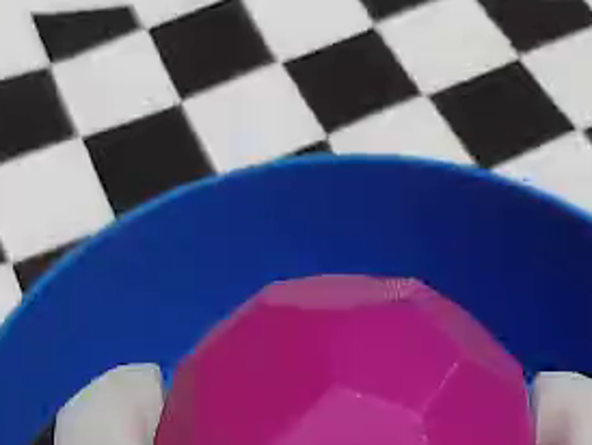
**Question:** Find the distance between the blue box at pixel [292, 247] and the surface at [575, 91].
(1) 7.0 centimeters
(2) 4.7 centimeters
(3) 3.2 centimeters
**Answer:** 1

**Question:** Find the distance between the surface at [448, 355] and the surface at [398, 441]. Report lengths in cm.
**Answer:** 1.0 centimeters.

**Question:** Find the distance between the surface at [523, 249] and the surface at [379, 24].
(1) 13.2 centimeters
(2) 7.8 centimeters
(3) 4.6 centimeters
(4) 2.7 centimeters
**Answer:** 2

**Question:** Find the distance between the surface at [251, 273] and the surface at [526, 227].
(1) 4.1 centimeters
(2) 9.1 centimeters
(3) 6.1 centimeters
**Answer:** 1

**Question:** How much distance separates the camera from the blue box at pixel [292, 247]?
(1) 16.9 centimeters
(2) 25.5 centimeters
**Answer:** 1

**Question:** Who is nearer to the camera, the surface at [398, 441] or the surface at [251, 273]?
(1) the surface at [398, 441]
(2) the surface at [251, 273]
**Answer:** 1

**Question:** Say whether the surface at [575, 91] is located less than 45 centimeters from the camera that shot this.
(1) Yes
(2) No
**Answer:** 1

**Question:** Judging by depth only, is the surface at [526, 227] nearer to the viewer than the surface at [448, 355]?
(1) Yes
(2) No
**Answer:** 2

